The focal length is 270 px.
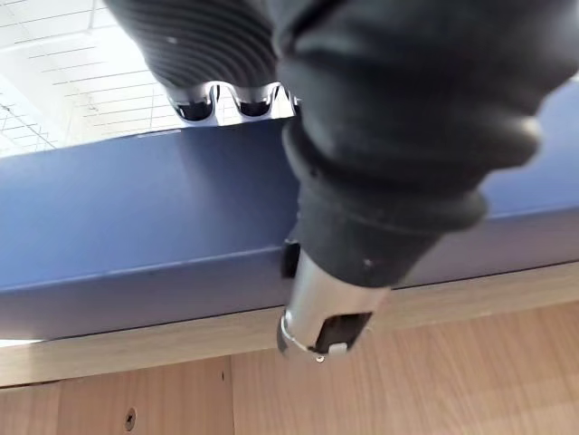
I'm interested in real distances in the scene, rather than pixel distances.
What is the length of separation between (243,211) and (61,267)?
6.3 centimetres

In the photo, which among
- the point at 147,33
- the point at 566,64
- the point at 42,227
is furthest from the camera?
the point at 42,227

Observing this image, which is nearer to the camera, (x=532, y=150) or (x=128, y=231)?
(x=532, y=150)

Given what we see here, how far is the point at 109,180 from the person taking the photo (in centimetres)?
9.6

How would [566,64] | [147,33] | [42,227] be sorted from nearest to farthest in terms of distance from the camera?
[566,64] < [147,33] < [42,227]

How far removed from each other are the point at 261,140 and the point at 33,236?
8.3cm

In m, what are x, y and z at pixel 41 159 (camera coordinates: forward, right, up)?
(0.091, -0.085, 0.022)

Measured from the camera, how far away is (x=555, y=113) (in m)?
0.100

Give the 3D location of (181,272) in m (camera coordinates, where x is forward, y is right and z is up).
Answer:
(0.095, -0.040, -0.016)

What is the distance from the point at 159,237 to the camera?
0.317 ft

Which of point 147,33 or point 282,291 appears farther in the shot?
point 282,291

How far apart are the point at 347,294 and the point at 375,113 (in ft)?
0.133

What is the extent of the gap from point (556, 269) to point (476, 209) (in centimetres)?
11.8

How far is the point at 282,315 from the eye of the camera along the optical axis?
0.347 feet

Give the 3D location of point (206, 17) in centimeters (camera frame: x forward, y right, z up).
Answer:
(6.1, -2.0, 4.7)

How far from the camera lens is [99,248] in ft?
0.309

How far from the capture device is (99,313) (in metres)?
0.117

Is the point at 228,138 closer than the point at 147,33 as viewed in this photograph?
No

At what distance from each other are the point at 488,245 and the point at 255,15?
0.103 metres

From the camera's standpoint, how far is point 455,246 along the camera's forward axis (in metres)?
0.102

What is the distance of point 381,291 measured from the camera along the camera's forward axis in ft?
0.219

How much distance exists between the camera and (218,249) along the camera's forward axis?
0.304 ft

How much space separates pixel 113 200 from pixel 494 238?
0.134m
